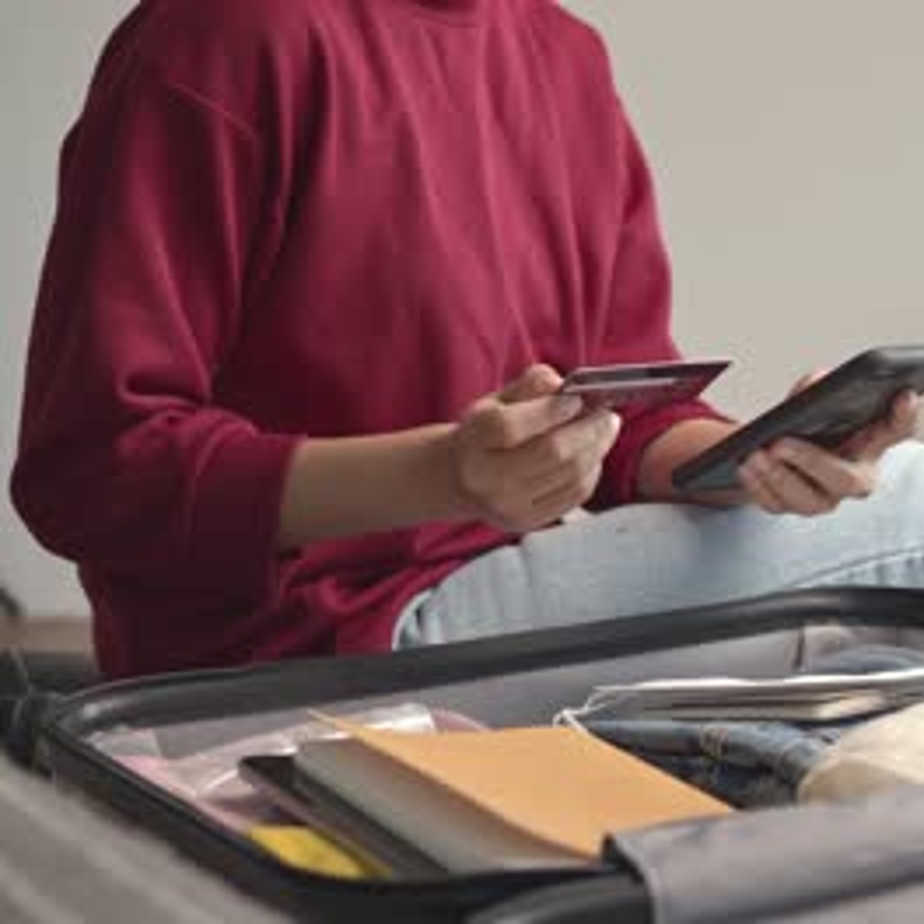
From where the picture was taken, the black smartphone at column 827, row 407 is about one hundred sixty-six centimetres away.
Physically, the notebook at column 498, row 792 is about eighteen centimetres in length.
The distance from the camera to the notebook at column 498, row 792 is one hundred thirty-four centimetres.
